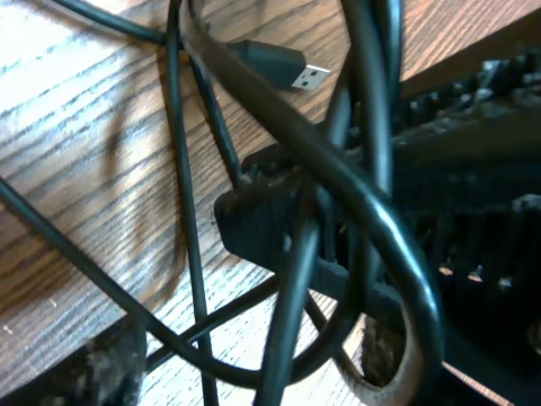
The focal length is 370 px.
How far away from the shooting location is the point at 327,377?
0.174 metres

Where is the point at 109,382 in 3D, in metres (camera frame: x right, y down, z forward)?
(-0.033, 0.036, 0.073)

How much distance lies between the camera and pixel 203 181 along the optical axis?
0.131m

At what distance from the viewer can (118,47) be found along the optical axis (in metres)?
0.112

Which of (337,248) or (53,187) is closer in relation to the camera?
(337,248)

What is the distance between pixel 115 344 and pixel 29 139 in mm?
65

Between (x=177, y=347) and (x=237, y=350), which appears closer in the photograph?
(x=177, y=347)

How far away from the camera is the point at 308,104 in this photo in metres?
0.155

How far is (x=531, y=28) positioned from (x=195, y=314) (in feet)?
0.400

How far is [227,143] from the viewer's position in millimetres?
133

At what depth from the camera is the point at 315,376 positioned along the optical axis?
0.170m

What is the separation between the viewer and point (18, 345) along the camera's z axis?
103 mm

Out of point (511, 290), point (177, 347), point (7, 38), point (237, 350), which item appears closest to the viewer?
point (511, 290)

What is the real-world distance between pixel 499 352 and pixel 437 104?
47 millimetres

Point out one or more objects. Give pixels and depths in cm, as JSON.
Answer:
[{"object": "silver USB plug", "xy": [295, 71], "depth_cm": 13.6}]

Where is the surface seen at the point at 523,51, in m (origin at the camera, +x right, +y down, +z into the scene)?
(0.043, -0.026, 0.063)

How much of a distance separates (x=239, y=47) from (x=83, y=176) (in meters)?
0.066

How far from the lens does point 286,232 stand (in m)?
0.077
